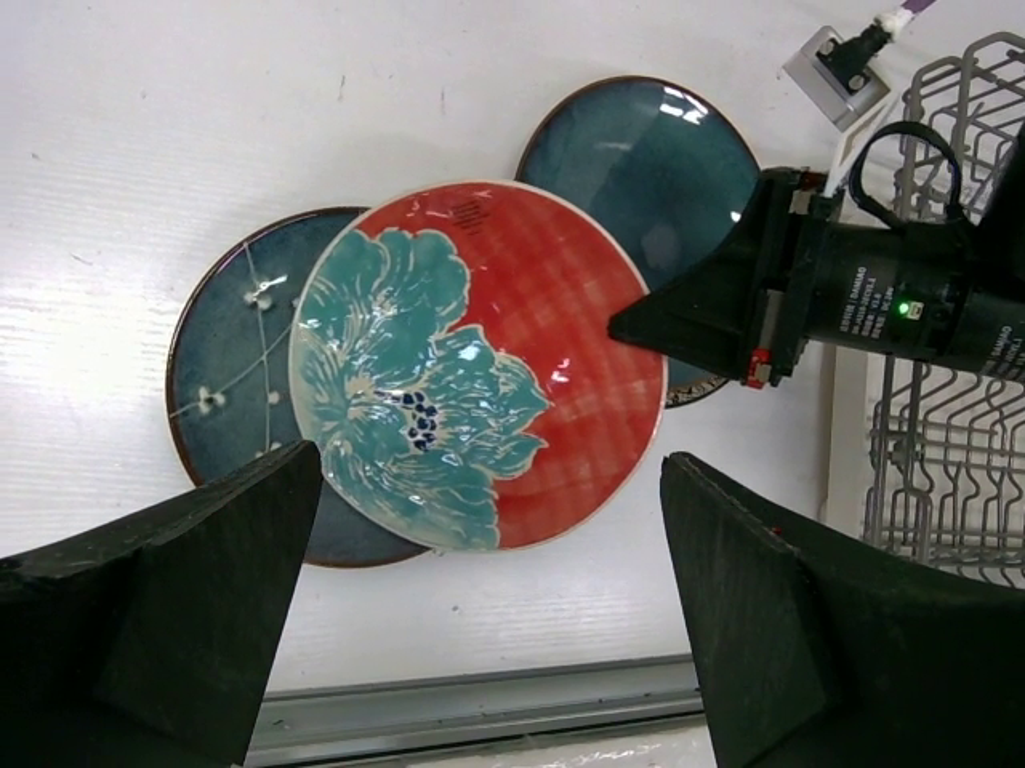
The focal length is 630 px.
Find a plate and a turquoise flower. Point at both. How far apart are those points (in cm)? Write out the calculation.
Plate: at (474, 412), depth ≈ 38.1 cm
Turquoise flower: at (414, 408), depth ≈ 37.9 cm
Offset in the image plane ≈ 3.6 cm
Depth offset = 38.1 - 37.9 = 0.2 cm
Distance = sqrt(offset in the image plane^2 + depth offset^2) = sqrt(3.6^2 + 0.2^2) = 3.6 cm
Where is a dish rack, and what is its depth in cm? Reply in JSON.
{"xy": [945, 503], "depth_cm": 52.0}
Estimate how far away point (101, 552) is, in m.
0.081
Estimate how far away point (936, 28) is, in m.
0.580
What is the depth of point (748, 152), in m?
0.454
